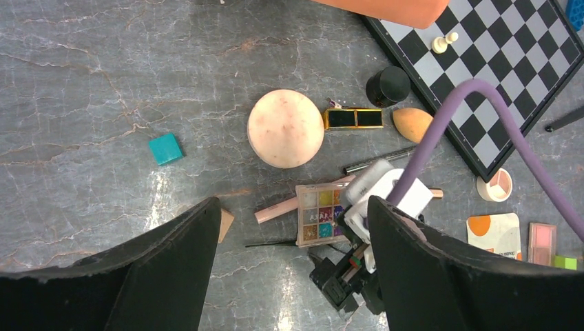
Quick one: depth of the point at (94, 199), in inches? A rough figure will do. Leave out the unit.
11
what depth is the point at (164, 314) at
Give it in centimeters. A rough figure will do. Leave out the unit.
8
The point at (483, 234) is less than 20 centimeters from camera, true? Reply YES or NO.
NO.
